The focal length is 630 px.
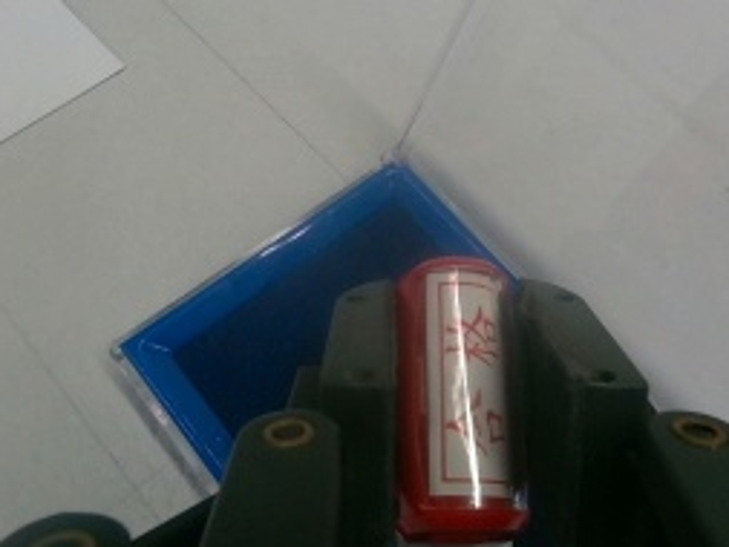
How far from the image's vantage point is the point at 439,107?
0.636ft

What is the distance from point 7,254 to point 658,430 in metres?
0.16

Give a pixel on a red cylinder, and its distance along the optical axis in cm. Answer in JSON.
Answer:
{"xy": [459, 387], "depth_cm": 9.2}

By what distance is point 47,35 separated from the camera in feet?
0.66

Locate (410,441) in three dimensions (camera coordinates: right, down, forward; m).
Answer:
(0.007, 0.024, 0.090)

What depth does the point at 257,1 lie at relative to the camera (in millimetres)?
210

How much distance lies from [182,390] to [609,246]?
0.12 meters

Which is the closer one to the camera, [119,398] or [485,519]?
[485,519]

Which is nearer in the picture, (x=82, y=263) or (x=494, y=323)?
(x=494, y=323)

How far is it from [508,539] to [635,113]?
0.501ft

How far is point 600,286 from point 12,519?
15.5cm

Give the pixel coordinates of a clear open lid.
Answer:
(716, 156)

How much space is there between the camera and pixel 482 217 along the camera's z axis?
177 millimetres

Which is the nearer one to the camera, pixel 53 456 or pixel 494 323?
pixel 494 323

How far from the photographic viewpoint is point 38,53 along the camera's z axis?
0.648 ft

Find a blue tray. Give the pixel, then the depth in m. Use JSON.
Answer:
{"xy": [208, 372], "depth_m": 0.140}

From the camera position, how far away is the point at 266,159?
0.18m

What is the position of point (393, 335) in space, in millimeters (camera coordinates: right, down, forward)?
(4, 9, 92)

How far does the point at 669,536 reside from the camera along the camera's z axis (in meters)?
0.06

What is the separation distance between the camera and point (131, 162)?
0.599 ft
